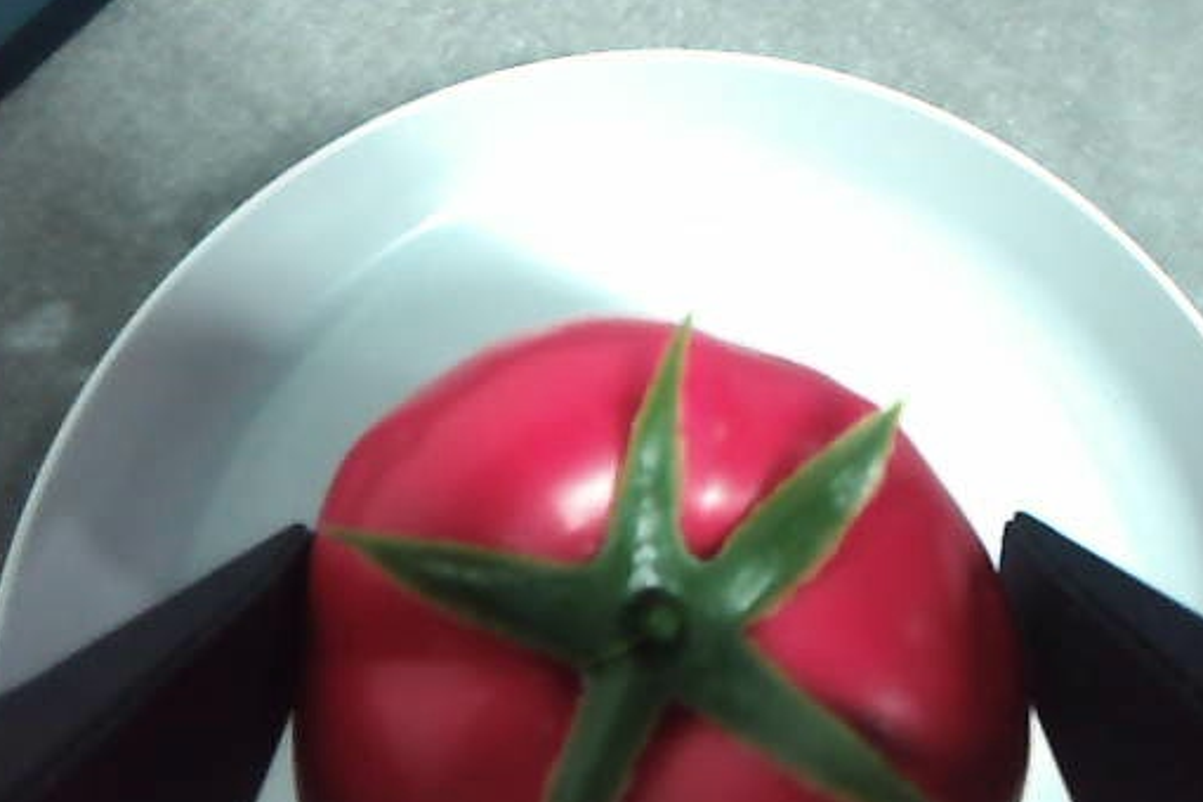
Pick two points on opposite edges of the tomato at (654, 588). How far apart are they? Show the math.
True span ≈ 7.0 cm
Edge pixels: (310, 588), (998, 588)
Apparent span = 998 − 310 = 688 px
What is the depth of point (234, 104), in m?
0.187
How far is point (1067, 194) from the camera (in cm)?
17.5
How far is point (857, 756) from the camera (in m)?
0.093
